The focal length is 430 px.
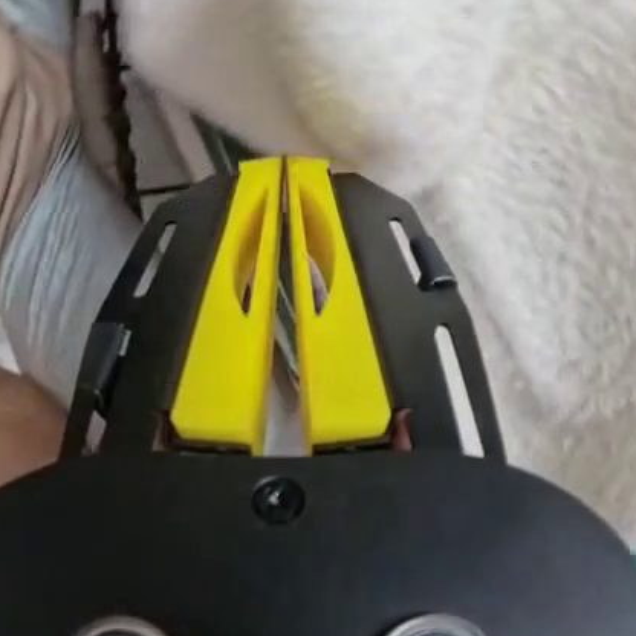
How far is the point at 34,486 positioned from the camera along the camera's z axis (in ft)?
0.17

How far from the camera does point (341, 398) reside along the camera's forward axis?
0.07 meters

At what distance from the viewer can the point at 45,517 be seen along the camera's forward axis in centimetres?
5.0

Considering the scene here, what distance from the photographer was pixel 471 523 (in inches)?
2.11

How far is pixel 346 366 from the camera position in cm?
7.5

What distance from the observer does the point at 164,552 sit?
0.05 meters

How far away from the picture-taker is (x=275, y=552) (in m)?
0.05

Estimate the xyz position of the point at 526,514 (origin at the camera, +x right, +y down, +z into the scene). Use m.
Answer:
(0.028, 0.028, 0.054)

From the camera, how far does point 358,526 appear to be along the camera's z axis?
53mm

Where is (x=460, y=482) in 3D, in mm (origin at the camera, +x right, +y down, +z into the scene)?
(19, 23, 57)

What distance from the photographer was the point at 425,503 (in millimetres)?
55
